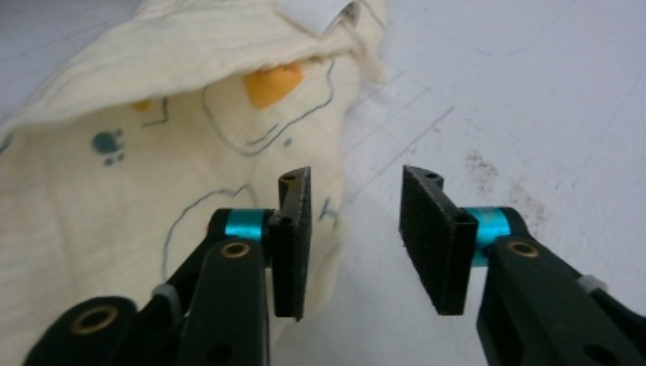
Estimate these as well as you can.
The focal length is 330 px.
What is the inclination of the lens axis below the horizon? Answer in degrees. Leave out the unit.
58

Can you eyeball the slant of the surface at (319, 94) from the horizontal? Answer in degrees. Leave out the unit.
11

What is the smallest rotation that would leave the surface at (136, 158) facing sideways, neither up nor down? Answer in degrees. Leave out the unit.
60

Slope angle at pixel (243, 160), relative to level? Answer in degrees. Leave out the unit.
27

